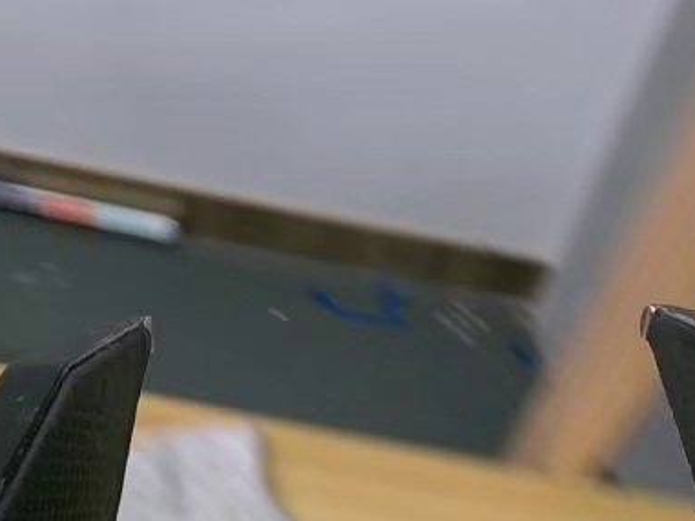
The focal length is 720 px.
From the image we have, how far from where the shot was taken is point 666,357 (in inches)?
3.98

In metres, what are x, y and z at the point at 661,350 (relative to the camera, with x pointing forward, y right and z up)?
(0.103, 0.045, -0.013)

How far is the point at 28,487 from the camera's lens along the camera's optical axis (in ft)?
0.213

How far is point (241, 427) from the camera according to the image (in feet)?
0.821

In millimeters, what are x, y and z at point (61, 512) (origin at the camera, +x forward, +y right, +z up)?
(71, -29, -25)

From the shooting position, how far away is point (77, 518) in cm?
7.5

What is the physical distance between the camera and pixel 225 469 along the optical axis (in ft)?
0.778

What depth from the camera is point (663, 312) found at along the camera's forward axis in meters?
0.102

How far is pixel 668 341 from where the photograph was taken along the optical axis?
0.100 m

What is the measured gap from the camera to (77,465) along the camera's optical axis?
7.5cm

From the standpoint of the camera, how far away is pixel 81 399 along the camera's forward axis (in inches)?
3.04
